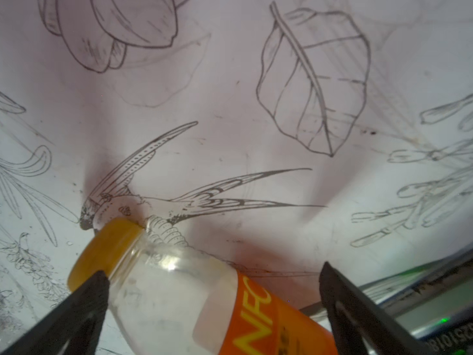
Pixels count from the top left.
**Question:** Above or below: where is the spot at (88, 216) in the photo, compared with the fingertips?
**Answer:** In the photo, the spot at (88, 216) is above the fingertips.

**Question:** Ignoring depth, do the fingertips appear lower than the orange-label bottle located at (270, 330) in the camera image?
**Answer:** No.

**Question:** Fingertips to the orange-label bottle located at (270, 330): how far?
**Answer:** The gap is 3.1 cm.

